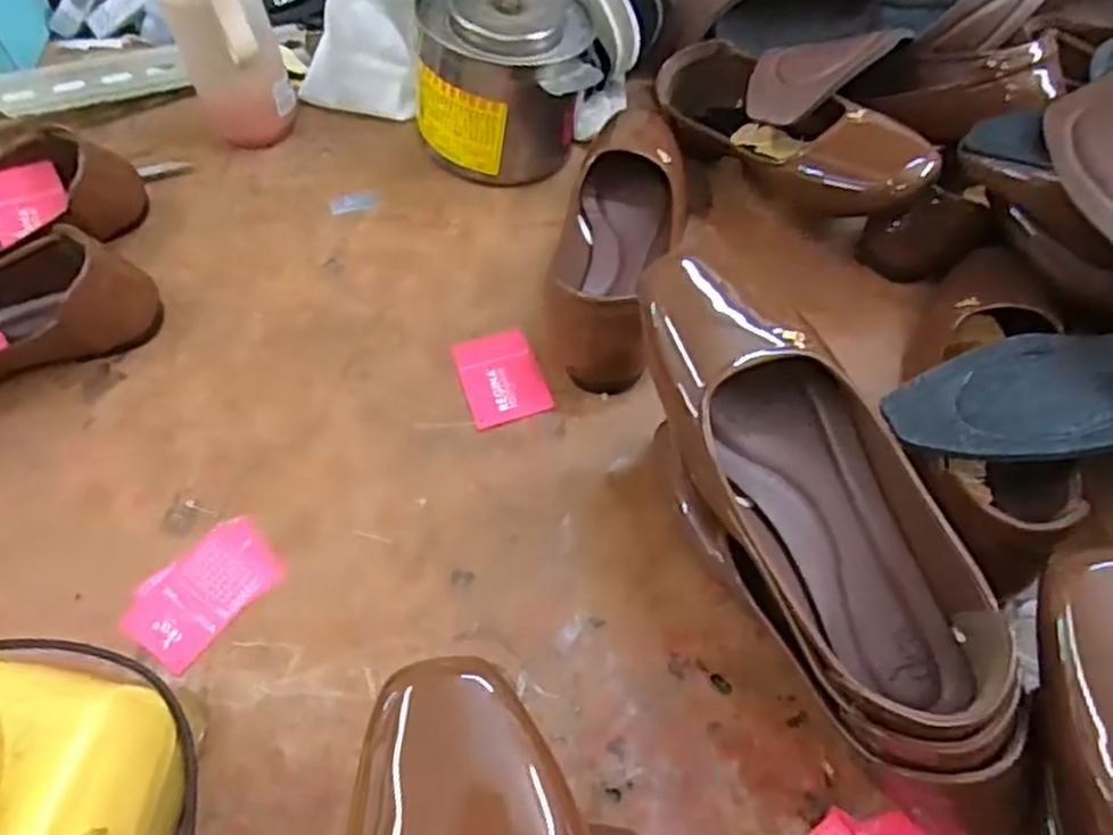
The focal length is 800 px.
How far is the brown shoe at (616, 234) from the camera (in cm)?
57.7
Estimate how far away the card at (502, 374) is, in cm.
53.8
